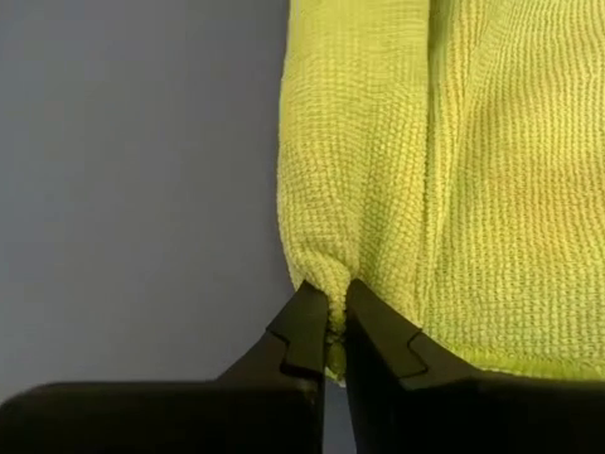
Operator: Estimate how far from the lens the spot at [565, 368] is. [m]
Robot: 0.106 meters
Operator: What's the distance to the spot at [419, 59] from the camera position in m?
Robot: 0.123 meters
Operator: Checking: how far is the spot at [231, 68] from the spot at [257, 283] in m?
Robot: 0.080 meters
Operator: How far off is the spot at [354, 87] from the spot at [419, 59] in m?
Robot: 0.024 meters
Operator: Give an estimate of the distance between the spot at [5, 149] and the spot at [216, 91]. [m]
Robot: 0.084 meters
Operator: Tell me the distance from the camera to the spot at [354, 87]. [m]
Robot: 0.116 meters
